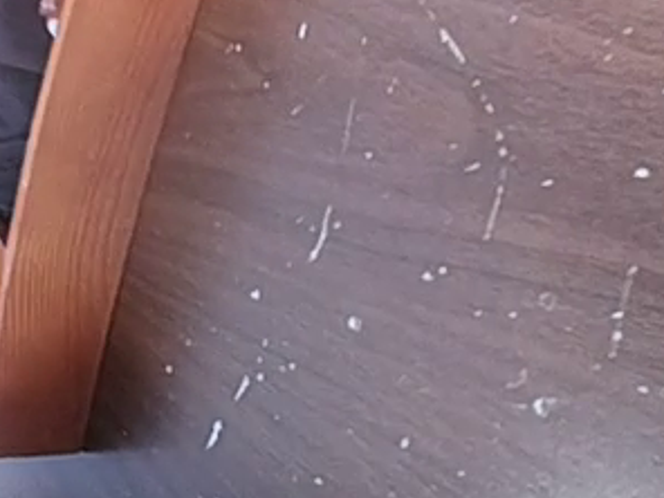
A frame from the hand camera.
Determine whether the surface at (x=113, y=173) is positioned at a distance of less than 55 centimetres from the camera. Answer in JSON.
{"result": true}
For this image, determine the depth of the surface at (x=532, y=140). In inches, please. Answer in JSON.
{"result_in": 6.3}
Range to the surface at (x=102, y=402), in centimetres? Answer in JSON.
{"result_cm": 30.7}
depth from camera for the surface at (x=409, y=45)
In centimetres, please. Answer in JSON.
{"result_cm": 19.1}
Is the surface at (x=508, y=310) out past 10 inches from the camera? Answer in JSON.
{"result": false}
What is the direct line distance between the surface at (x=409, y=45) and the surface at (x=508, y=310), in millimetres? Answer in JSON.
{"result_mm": 74}
